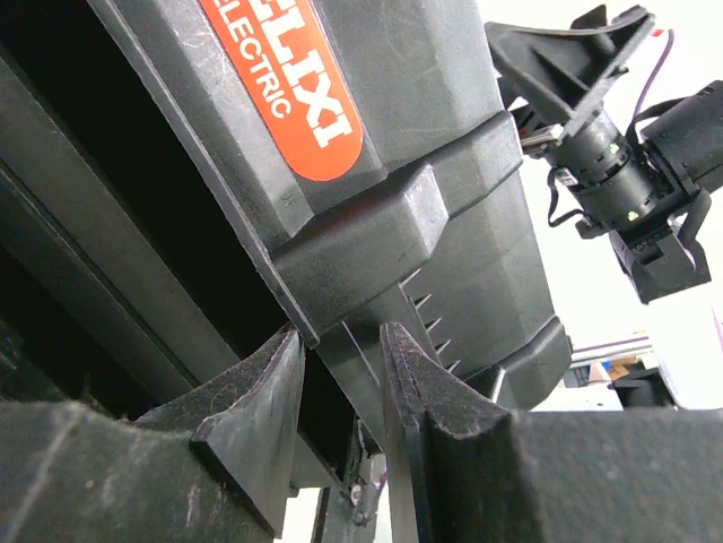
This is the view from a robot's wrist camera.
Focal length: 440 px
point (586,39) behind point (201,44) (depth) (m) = 0.176
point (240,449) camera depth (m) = 0.064
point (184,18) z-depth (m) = 0.109
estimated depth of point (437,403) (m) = 0.080
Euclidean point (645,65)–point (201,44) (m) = 0.657
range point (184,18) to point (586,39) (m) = 0.279
